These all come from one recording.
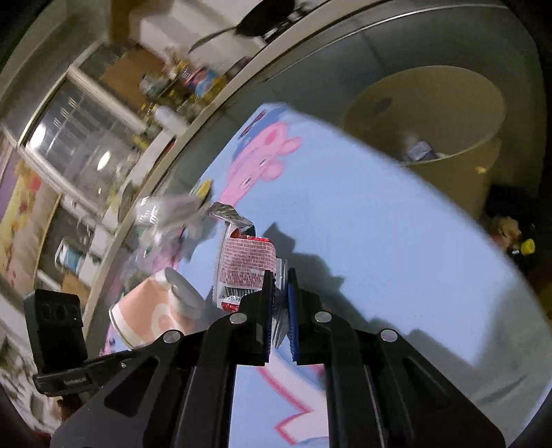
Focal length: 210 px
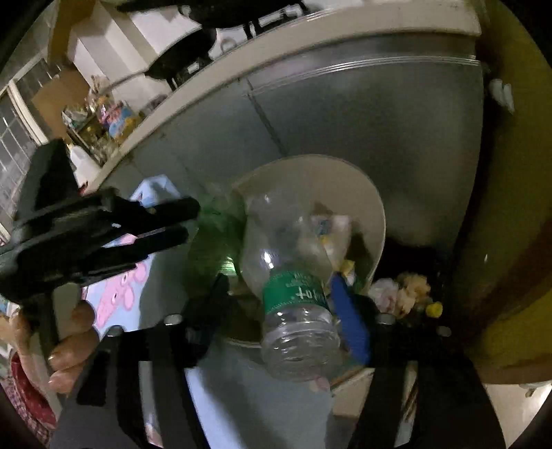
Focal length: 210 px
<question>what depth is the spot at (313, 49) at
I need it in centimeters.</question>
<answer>20.8 centimeters</answer>
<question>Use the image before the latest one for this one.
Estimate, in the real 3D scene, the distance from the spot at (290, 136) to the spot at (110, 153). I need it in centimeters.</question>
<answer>165.3 centimeters</answer>
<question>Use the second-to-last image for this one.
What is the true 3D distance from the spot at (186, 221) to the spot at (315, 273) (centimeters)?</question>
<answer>22.4 centimeters</answer>
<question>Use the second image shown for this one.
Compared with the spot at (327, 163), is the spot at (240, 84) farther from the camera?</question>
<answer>yes</answer>
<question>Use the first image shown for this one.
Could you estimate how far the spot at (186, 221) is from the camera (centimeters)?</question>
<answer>30.0 centimeters</answer>
